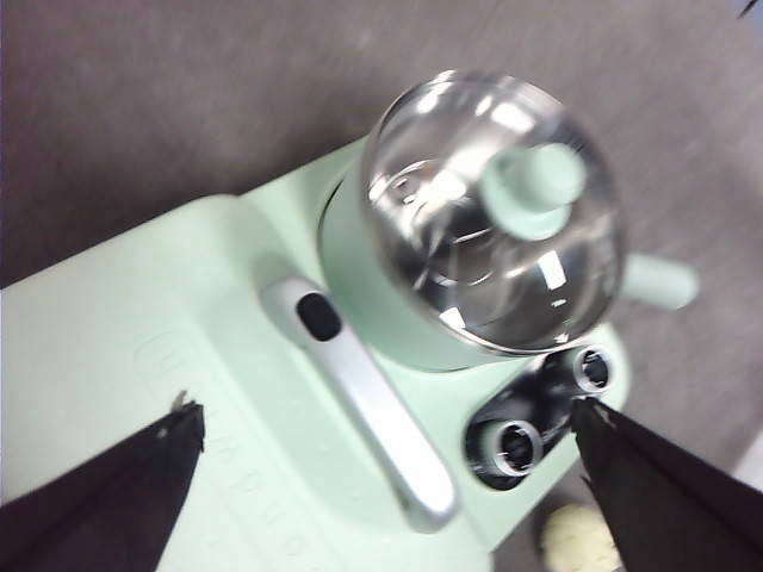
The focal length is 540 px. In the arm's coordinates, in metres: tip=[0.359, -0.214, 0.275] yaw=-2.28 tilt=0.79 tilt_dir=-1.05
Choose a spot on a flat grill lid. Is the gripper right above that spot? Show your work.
Flat grill lid: pixel (107, 358)
Where the gripper would land: (288, 462)
Gap right in the picture ≈ -0.085 m
Gap up in the picture ≈ 0.044 m
Picture right, in the arm's axes = (cos(yaw), sin(yaw)) = (cos(-2.28), sin(-2.28)) = (-0.651, -0.759)
Picture up, in the arm's axes = (-sin(yaw), cos(yaw)) = (0.759, -0.651)
Move = gap right * picture right + gap up * picture up = -0.085 * (-0.651, -0.759) + 0.044 * (0.759, -0.651) = (0.089, 0.036) m
New position = tip + move = (0.359, -0.214) + (0.089, 0.036) = (0.448, -0.178) m
Distance to move = sqrt(0.089^2 + 0.036^2) = 0.096 m
Lined up (within 0.02 m)? 0.096 >= 0.02, so no
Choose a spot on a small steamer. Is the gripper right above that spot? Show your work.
Small steamer: pixel (490, 227)
Where the gripper would land: (288, 462)
Gap right in the picture ≈ 0.084 m
Gap up in the picture ≈ 0.111 m
Picture right, in the arm's axes = (cos(yaw), sin(yaw)) = (cos(-2.28), sin(-2.28)) = (-0.651, -0.759)
Picture up, in the arm's axes = (-sin(yaw), cos(yaw)) = (0.759, -0.651)
Move = gap right * picture right + gap up * picture up = 0.084 * (-0.651, -0.759) + 0.111 * (0.759, -0.651) = (0.030, -0.136) m
New position = tip + move = (0.359, -0.214) + (0.030, -0.136) = (0.389, -0.350) m
Distance to move = sqrt(0.030^2 + (-0.136)^2) = 0.139 m
Lined up (within 0.02 m)? 0.139 >= 0.02, so no
